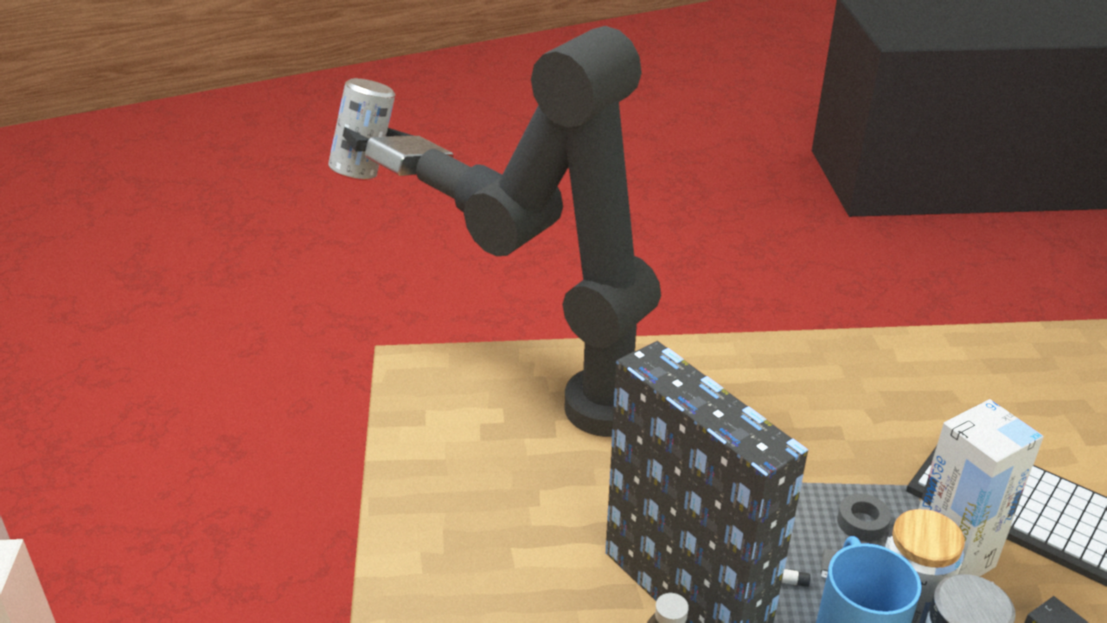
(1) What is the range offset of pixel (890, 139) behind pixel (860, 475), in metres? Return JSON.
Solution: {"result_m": 1.61}
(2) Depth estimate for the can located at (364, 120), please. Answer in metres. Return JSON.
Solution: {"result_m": 1.43}
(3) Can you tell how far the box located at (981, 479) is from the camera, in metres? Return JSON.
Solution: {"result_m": 1.11}
